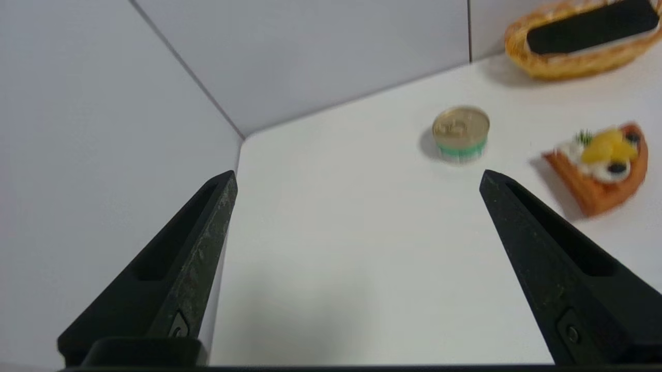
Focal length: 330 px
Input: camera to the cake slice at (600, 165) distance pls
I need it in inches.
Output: ~12.1 inches
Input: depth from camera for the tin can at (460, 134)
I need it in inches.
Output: ~15.7 inches
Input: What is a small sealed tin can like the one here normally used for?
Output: A small tin can is normally used to store and preserve food.
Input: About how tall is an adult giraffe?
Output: An adult giraffe is usually about 4.5 to 5.5 metres tall.
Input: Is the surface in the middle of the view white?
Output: Yes, the surface is white.
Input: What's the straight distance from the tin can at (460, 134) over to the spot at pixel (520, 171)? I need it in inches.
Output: ~3.1 inches
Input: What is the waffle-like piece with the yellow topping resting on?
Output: It is resting on the white surface.
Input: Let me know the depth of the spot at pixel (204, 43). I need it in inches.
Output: ~17.9 inches
